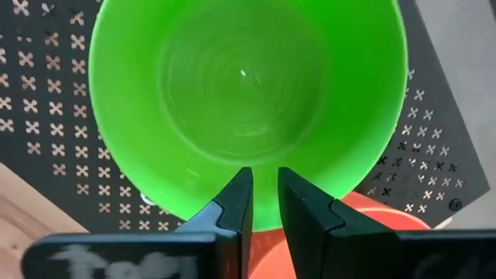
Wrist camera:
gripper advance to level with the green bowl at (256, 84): 4.4cm
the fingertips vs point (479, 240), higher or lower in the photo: higher
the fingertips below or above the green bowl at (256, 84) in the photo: below
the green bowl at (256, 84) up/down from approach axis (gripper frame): 3.5cm up
